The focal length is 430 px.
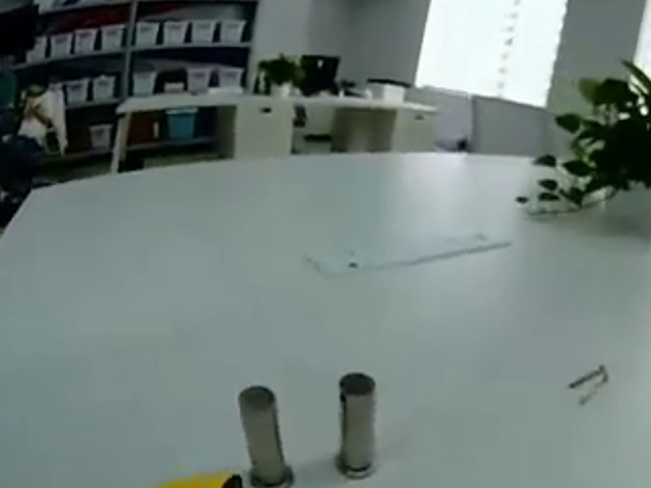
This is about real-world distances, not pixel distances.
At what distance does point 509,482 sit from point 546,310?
24.7cm

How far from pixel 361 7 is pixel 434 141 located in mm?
2882

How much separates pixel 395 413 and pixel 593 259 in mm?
456

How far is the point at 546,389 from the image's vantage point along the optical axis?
0.29 meters

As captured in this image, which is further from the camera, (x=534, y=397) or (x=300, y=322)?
(x=300, y=322)

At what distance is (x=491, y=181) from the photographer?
0.95 meters

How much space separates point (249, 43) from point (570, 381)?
5.16m

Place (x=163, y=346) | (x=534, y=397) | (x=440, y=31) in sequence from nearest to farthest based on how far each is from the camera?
(x=534, y=397)
(x=163, y=346)
(x=440, y=31)

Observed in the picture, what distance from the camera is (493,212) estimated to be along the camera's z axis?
2.379ft

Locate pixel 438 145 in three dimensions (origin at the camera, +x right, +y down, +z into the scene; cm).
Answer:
(95.7, -88.3, 365.9)

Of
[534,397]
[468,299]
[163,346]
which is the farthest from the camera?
[468,299]

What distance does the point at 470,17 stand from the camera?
3.47 m

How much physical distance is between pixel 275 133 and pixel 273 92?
1.997 feet

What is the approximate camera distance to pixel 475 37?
11.287ft

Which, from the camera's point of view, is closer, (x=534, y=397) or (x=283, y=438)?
(x=283, y=438)

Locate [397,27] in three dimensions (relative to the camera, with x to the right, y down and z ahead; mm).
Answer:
(649, -2475, 4460)

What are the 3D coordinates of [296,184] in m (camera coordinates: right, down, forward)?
(-0.058, -0.111, 0.807)

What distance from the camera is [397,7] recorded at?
4435 millimetres

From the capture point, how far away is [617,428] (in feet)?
0.80

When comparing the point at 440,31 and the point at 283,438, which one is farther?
the point at 440,31

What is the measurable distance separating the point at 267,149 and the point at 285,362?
263.8cm

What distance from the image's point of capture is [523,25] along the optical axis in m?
2.92

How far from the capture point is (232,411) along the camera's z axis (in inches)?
10.84
